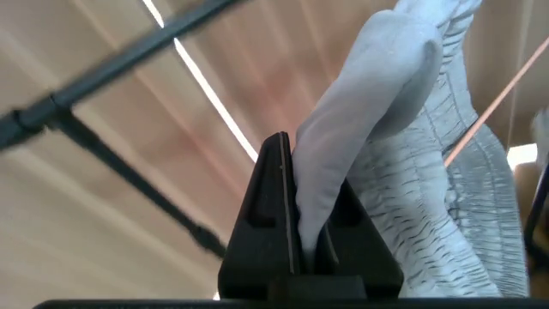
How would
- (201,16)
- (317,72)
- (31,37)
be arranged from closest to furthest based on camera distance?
(201,16) < (31,37) < (317,72)

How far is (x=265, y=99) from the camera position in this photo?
0.657 metres

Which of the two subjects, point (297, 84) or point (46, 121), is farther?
point (297, 84)

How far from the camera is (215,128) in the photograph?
66.7 centimetres

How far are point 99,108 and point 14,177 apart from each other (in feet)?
0.933

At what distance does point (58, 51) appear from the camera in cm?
49.2

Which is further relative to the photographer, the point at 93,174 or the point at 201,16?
the point at 93,174

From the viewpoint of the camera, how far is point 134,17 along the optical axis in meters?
0.492

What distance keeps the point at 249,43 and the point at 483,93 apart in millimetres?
704

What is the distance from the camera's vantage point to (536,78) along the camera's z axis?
773 mm

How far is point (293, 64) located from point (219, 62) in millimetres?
165

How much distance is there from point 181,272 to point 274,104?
74.0cm

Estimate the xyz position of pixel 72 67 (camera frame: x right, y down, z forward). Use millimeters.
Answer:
(-368, -161, 510)

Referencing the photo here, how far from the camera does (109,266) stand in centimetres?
89.5

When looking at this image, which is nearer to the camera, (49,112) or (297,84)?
(49,112)

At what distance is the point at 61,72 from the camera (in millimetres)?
512

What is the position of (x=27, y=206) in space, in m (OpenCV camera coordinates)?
(-0.603, 0.130, 0.679)

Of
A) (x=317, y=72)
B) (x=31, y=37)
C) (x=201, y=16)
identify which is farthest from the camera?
(x=317, y=72)

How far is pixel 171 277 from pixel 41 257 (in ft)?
1.330

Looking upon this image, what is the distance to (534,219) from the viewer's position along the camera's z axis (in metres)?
0.831

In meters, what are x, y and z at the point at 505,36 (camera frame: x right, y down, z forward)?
(0.603, -0.301, 0.698)

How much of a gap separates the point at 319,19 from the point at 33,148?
2.216ft

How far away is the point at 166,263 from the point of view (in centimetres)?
96.9
